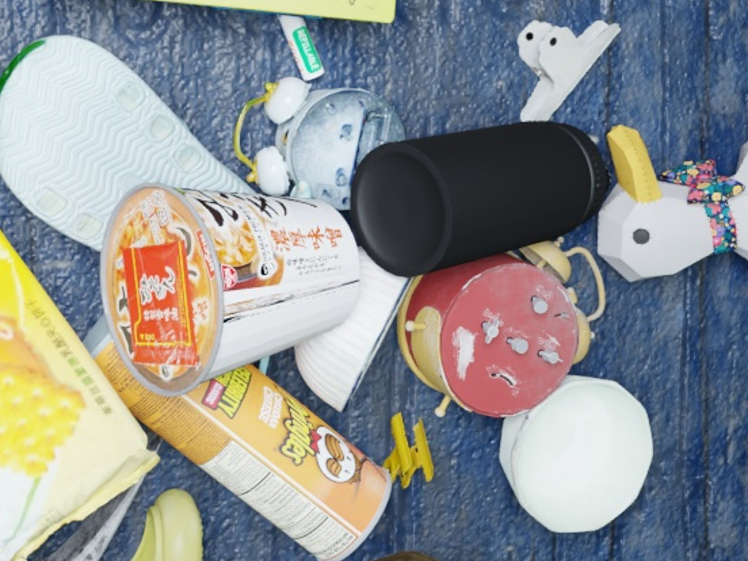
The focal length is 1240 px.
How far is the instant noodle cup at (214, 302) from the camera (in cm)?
75.4
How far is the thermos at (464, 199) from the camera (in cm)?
84.7
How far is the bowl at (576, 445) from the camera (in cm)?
93.5
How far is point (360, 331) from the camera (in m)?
0.81
